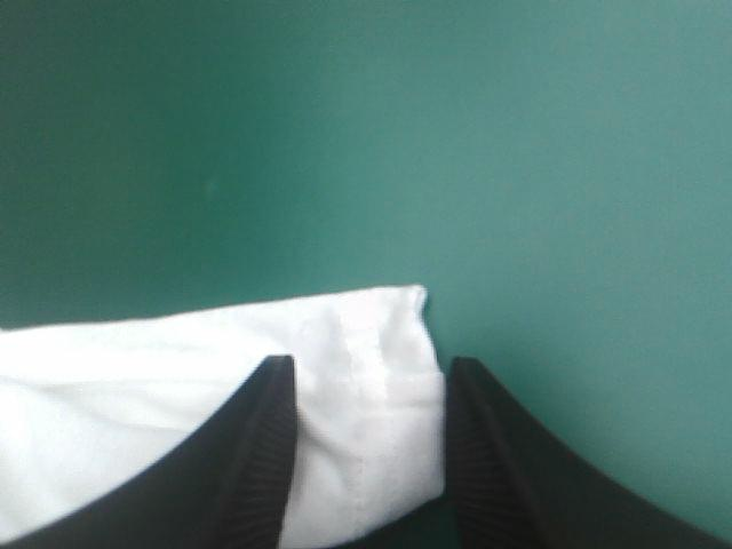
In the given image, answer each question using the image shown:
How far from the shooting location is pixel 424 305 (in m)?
0.137

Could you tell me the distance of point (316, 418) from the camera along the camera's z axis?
0.412 ft

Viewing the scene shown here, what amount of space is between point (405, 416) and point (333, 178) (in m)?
0.064

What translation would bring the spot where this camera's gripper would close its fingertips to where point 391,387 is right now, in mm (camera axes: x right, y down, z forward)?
(5, -1, 3)

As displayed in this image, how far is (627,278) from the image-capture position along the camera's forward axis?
12.9cm

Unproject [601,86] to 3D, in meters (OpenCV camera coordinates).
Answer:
(0.058, -0.040, 0.141)

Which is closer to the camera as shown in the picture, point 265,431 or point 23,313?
point 265,431

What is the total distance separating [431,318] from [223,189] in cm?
6.8

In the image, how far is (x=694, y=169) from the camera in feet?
0.430

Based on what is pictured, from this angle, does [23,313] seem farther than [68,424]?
Yes

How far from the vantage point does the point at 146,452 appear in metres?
0.128

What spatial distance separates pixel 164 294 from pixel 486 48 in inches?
4.27

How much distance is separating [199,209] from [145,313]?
3.2cm

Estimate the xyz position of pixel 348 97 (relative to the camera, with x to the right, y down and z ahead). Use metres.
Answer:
(-0.005, -0.041, 0.156)

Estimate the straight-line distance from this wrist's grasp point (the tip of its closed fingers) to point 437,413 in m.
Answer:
0.015

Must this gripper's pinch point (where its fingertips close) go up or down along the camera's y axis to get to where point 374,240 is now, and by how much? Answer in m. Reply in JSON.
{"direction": "up", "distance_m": 0.034}

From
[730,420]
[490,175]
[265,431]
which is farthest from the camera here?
[490,175]

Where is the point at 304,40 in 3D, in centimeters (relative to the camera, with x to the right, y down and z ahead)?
(-1.7, -6.0, 16.3)

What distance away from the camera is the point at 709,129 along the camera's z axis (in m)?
0.133

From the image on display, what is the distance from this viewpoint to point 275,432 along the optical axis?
0.098 metres

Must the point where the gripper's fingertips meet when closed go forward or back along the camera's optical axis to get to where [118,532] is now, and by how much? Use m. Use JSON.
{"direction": "back", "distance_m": 0.062}

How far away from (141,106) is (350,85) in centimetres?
6.4

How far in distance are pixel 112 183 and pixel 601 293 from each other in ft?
0.445

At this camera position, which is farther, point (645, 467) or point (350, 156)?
point (350, 156)

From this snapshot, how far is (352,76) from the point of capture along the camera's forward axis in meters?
0.157

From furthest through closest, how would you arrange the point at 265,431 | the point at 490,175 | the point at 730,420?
the point at 490,175 → the point at 730,420 → the point at 265,431

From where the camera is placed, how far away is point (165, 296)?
0.504 ft
